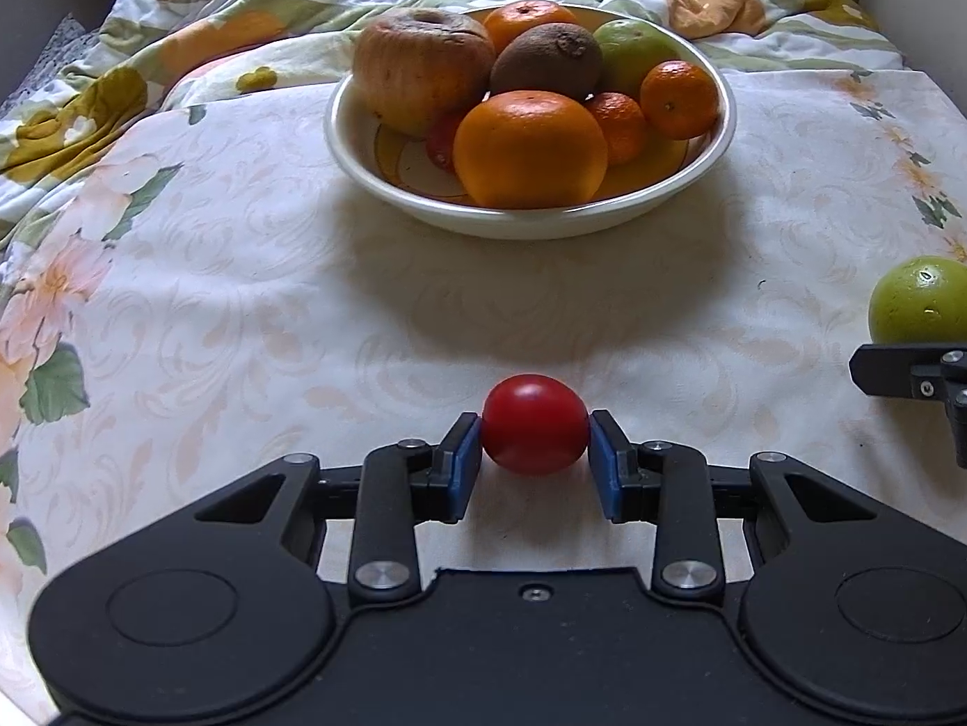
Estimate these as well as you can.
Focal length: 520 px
**Question:** The green fruit at column 631, row 45 gets reached by a sideways scan starting at the image centre if the scan goes which way, right or left?
(A) left
(B) right
**Answer:** B

**Question:** Suppose someone stood far beyond both objects, looking straight back toward the camera. Which would be farther from them, the small red tomato at column 534, row 419 or the kiwi?
(A) the kiwi
(B) the small red tomato
**Answer:** B

